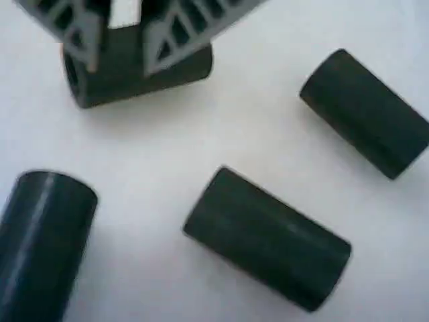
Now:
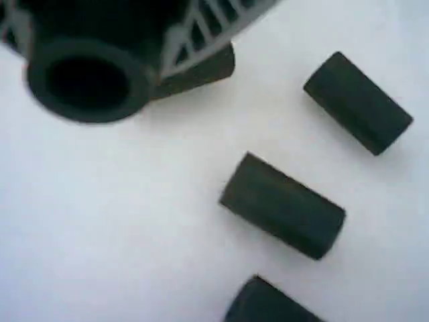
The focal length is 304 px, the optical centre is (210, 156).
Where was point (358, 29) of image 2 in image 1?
out of view
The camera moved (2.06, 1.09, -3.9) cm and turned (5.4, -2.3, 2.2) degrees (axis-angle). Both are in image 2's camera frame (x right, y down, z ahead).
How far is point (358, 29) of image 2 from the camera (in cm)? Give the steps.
Same point in image 1: out of view, so can't triangulate
Depth by eye ~ 19.4 cm
